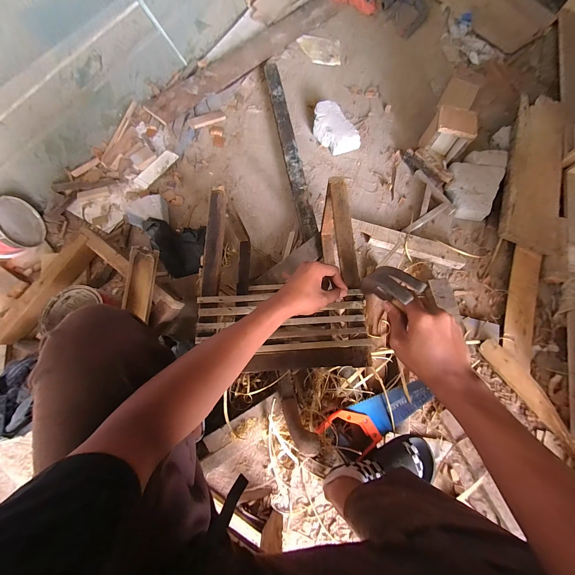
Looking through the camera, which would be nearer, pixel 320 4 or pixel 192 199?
pixel 192 199

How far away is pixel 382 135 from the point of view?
104.3cm

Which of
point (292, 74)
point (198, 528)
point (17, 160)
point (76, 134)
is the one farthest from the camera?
point (292, 74)

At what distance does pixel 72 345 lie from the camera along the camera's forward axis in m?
0.310

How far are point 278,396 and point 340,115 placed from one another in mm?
1005

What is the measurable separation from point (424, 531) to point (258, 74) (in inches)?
58.75

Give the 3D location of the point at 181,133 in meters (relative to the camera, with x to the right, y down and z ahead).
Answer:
(-0.409, -0.596, 1.002)

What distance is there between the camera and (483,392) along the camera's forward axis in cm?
29.8

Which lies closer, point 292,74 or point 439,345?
point 439,345

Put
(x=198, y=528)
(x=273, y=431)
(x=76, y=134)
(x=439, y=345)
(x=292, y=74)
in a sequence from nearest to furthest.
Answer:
(x=439, y=345) → (x=198, y=528) → (x=273, y=431) → (x=76, y=134) → (x=292, y=74)

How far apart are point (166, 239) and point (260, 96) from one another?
760mm

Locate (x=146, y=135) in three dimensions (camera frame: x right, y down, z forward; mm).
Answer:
(-544, -587, 999)

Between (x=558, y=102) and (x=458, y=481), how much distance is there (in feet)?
4.763

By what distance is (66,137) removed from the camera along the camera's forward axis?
0.887 meters

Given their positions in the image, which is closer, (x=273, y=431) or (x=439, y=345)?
(x=439, y=345)

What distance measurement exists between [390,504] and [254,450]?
381 mm

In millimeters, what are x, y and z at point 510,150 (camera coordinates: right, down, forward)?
(815, -501, 949)

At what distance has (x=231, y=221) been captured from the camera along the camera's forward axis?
63.6 cm

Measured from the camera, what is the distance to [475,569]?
26.3 cm

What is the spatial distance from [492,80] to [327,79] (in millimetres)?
717

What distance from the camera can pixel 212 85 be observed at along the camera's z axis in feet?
3.409

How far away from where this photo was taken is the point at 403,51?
1194 mm

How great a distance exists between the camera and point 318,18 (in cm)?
122.1
